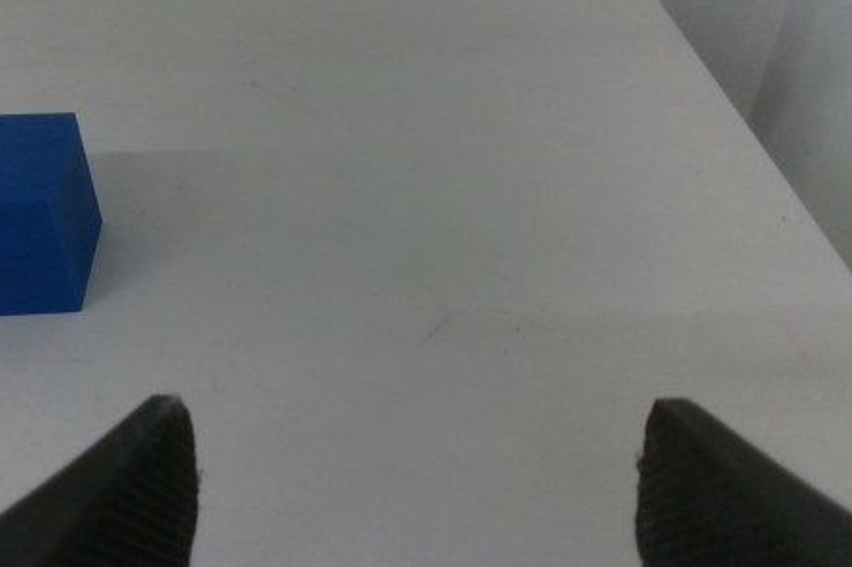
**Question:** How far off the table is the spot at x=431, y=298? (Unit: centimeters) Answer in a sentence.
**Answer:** Relative to the table, the height of the spot at x=431, y=298 is 0.0 centimeters.

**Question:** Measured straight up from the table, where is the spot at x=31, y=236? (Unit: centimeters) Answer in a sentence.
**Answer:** Relative to the table, the height of the spot at x=31, y=236 is 3.5 centimeters.

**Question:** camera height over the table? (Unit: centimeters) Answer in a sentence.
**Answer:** The lens's height over the table is 22.0 centimeters.

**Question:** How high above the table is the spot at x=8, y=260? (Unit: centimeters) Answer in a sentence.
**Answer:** Measured up from the table, the spot at x=8, y=260 is at 2.5 centimeters.

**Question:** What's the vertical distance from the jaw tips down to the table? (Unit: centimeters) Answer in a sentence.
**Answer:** The fingertips are 12.1 centimeters off the table.

